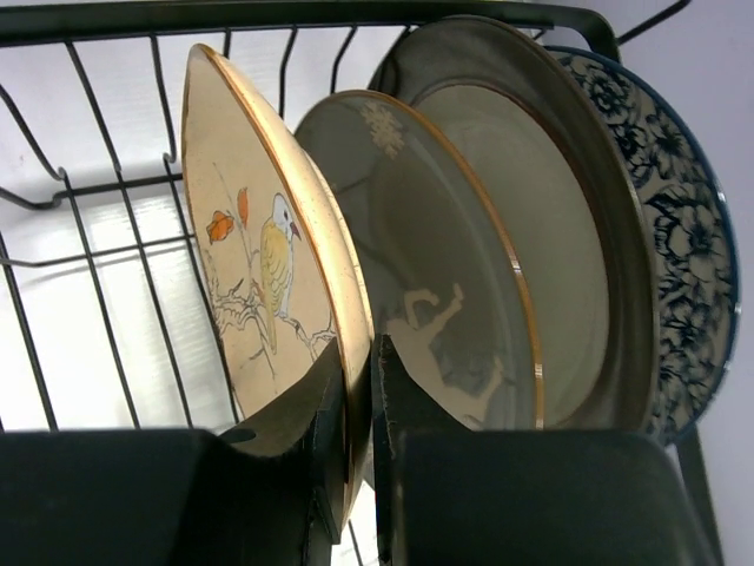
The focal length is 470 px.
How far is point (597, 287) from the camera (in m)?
0.160
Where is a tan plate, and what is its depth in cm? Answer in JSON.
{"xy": [253, 271], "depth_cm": 20.8}
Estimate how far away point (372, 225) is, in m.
0.213
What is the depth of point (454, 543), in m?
0.029
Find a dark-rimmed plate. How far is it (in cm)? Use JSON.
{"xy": [554, 236], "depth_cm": 17.6}
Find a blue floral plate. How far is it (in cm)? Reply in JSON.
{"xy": [695, 260], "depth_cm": 17.6}
